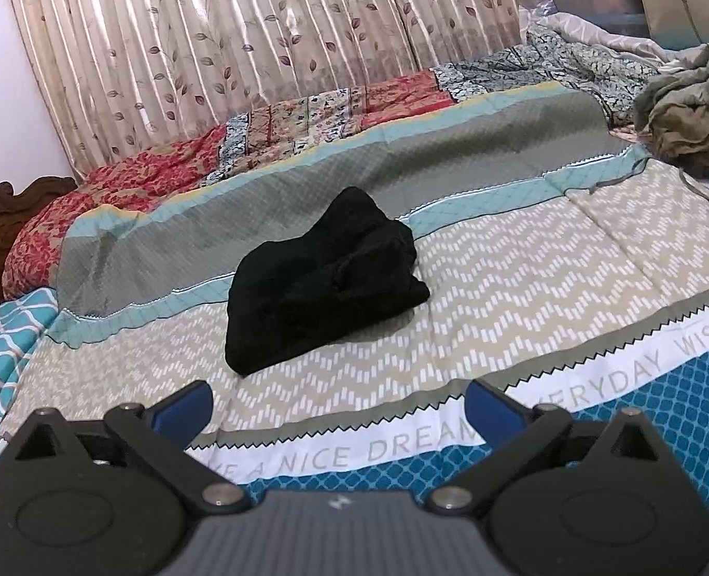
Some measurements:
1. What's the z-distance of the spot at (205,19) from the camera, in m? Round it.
Approx. 1.08 meters.
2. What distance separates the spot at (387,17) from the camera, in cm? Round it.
Approx. 114 centimeters.
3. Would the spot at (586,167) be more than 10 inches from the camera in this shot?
Yes.
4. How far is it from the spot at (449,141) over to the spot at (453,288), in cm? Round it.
Approx. 38 centimeters.
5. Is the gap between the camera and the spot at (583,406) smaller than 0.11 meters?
No.
